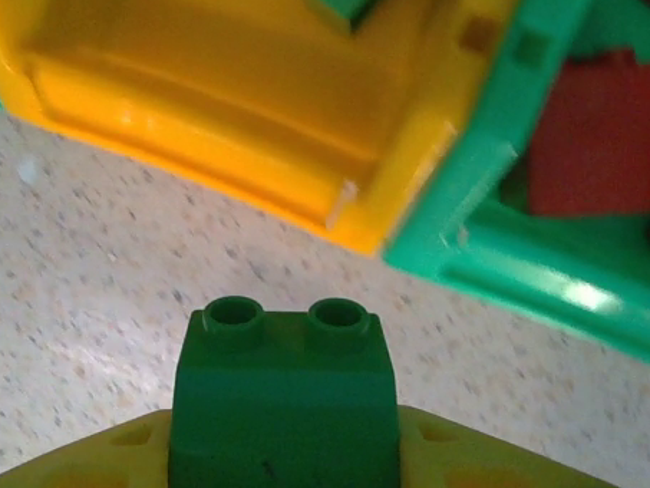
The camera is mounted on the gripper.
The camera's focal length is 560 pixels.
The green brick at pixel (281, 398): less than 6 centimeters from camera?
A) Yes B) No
B)
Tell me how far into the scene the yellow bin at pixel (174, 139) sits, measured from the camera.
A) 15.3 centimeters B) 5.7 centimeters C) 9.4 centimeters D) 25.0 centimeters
A)
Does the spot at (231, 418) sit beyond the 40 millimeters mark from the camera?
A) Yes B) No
A)
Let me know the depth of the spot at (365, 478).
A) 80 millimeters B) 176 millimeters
A)
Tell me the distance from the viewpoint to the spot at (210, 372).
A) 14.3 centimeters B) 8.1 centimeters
B)
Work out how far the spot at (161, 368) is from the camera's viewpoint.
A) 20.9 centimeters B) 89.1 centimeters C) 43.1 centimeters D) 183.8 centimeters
A)
